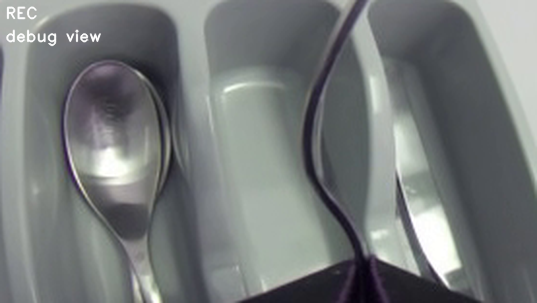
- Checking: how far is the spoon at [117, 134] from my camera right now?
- 0.164 meters
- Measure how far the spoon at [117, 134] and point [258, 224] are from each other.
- 0.069 meters
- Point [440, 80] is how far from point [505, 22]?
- 0.117 meters
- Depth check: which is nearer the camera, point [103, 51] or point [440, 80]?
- point [103, 51]
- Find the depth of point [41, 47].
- 0.143 meters
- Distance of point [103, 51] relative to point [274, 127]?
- 0.083 meters
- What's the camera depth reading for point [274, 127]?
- 0.201 meters
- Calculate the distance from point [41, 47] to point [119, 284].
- 0.094 meters
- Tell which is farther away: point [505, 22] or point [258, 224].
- point [505, 22]
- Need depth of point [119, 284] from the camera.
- 0.166 meters
